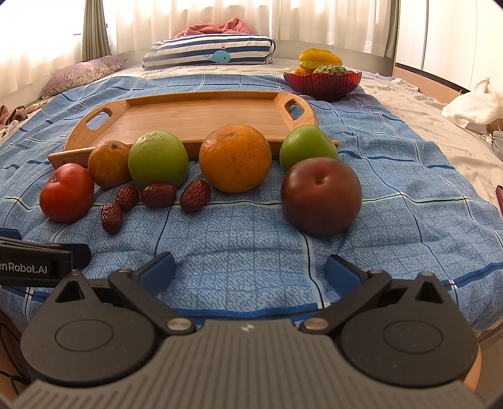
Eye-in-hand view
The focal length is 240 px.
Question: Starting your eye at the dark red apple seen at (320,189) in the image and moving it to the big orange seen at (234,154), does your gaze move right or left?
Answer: Left

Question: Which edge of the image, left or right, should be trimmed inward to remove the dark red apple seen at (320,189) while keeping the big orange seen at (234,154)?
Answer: Right

